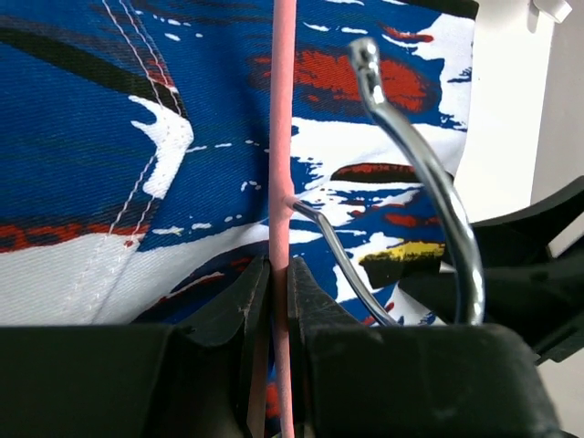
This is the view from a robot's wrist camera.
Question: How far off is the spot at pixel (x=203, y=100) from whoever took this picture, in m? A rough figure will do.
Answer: Maybe 0.12 m.

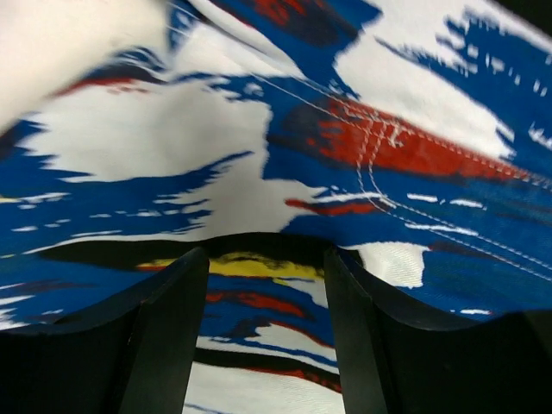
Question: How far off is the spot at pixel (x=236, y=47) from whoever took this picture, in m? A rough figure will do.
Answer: Maybe 0.12 m.

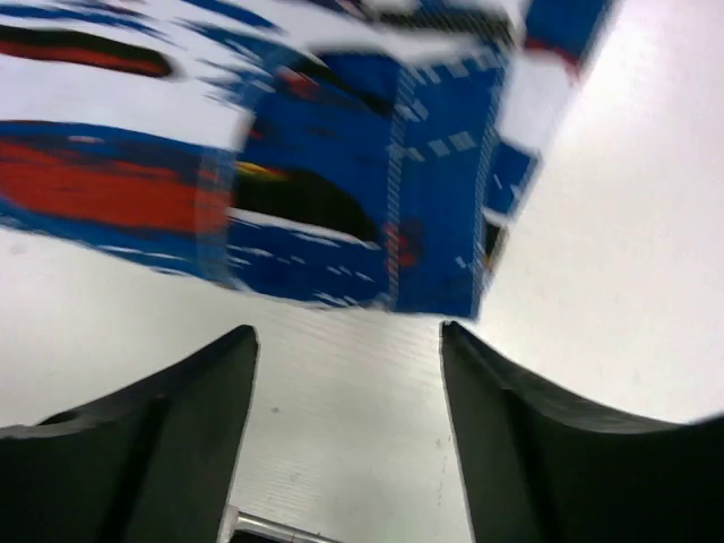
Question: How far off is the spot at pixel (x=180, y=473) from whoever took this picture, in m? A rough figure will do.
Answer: Maybe 0.09 m.

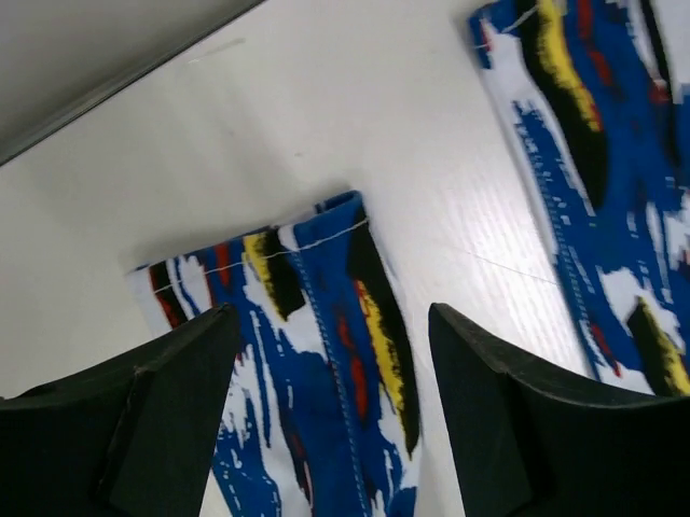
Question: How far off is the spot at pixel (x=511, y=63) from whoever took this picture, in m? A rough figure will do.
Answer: Maybe 0.22 m.

